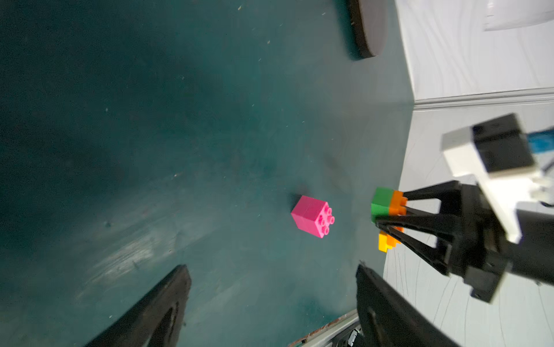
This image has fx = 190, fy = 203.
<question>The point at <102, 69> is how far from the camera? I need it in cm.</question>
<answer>11 centimeters.</answer>
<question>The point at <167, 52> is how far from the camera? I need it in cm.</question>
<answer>13 centimeters.</answer>
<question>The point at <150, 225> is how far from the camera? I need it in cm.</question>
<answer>13 centimeters.</answer>
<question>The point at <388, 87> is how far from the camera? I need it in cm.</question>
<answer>49 centimeters.</answer>
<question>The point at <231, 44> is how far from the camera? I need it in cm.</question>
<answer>16 centimeters.</answer>
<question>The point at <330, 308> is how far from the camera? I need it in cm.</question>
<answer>37 centimeters.</answer>
